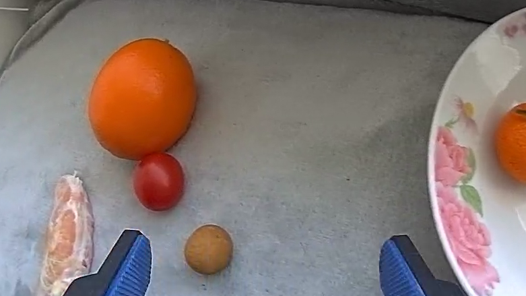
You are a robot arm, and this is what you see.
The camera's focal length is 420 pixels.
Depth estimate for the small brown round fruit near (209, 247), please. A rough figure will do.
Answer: Approx. 20 centimetres
